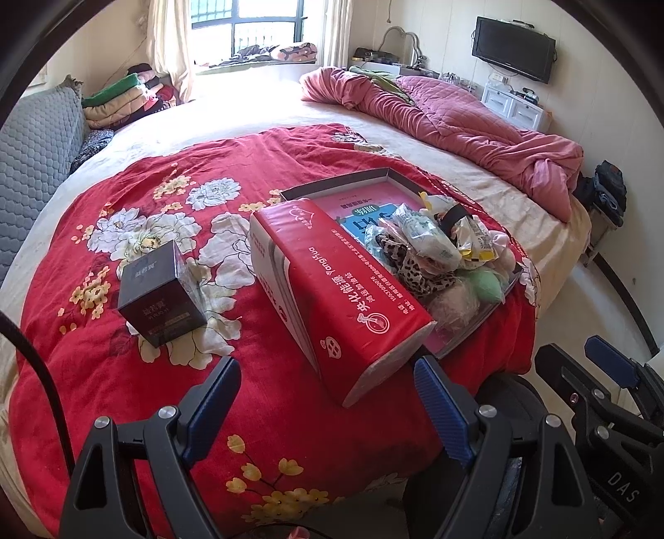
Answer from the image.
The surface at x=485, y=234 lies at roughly 27.1 cm from the camera.
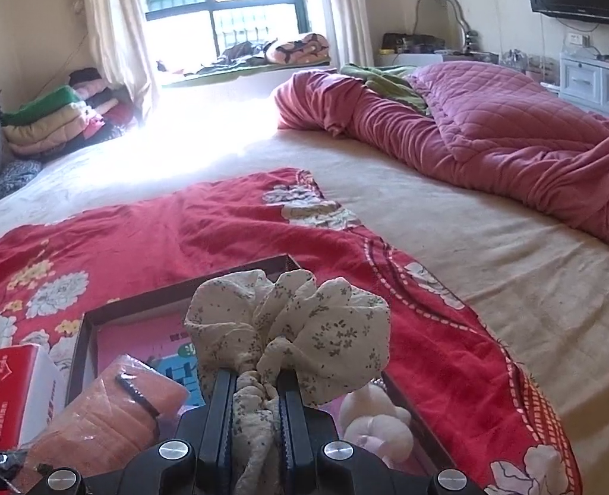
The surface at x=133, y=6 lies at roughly 203.9 cm from the camera.
